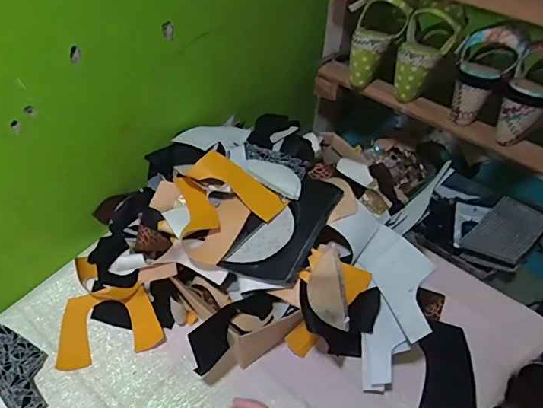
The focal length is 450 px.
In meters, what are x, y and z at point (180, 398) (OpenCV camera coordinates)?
(-0.126, 0.267, 0.580)

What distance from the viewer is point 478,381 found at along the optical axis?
624 millimetres

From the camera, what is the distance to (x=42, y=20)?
514 millimetres

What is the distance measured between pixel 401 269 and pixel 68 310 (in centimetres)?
48.8

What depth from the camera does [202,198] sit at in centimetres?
62.4

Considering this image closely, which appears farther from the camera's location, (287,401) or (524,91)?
(524,91)

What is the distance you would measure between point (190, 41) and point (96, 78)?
0.580 ft

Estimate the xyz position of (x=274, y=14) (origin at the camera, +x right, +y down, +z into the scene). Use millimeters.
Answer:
(-5, -329, 864)

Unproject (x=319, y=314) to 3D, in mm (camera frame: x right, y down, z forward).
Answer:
(55, 140, 559)

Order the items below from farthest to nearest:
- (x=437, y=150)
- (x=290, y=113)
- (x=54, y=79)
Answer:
(x=437, y=150) > (x=290, y=113) > (x=54, y=79)

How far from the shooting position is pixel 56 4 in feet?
1.707

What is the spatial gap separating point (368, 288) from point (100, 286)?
41.3 centimetres

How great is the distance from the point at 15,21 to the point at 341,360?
579mm

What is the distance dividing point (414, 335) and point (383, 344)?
0.151 ft

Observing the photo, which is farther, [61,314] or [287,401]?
[61,314]

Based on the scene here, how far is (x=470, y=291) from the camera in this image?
703 mm

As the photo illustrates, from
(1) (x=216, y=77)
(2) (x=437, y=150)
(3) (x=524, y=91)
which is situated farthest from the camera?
(2) (x=437, y=150)

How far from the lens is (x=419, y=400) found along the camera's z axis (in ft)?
1.968

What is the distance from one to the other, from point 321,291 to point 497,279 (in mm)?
455

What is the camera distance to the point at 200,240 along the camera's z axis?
0.593 m

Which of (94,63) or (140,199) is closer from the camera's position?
(94,63)

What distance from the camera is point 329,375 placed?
615 mm

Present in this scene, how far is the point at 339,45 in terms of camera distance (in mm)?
961
